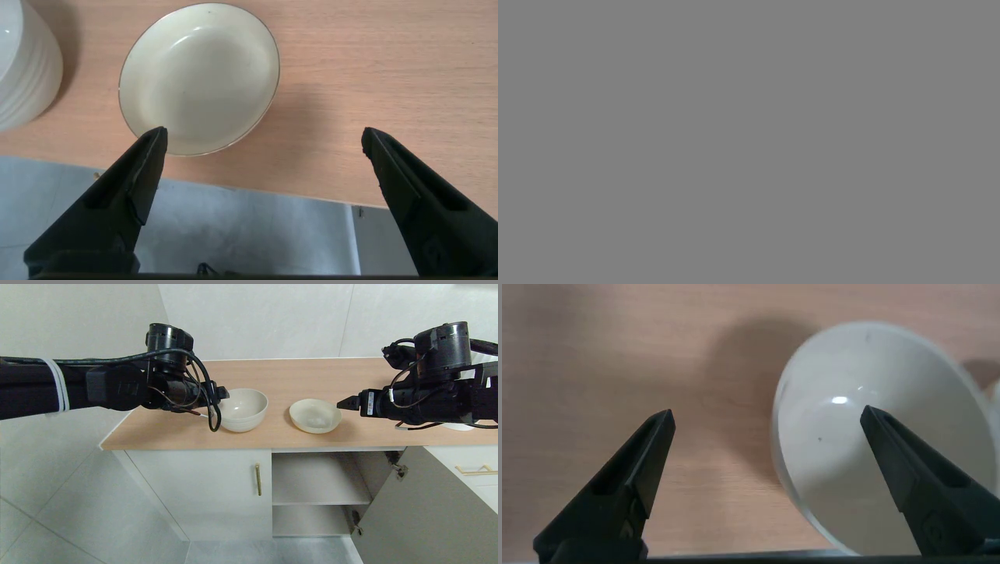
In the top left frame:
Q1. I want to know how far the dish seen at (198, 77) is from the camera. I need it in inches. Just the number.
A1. 9.7

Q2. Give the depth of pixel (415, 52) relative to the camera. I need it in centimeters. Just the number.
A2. 22.4

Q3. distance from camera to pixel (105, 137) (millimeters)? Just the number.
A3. 241

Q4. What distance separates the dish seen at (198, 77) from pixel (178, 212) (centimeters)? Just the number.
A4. 86.1

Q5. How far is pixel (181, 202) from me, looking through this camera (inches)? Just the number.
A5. 39.6

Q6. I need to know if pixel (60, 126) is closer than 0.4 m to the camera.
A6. Yep

